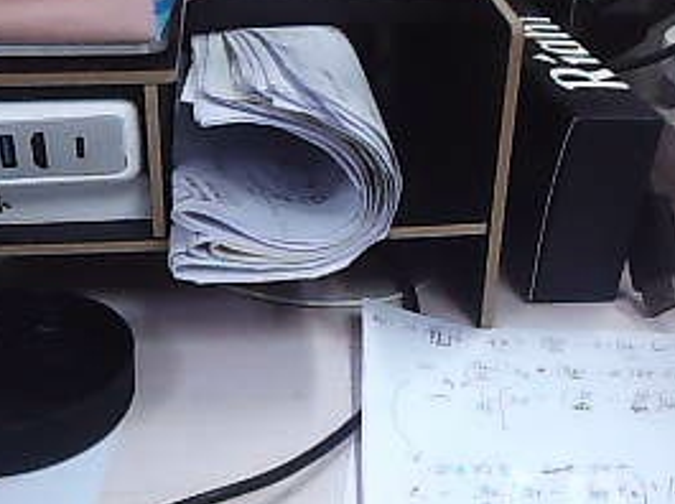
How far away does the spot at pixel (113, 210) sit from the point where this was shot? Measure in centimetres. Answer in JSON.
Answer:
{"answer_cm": 43.9}
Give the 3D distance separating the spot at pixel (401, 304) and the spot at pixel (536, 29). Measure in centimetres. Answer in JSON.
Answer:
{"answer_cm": 16.6}
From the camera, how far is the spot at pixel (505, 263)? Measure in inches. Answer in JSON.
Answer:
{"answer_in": 19.5}
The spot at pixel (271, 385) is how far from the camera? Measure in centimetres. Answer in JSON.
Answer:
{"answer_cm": 42.0}
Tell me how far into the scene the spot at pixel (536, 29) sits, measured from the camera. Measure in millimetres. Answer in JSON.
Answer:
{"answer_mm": 559}
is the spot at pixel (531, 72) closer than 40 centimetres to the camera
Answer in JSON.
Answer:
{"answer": false}
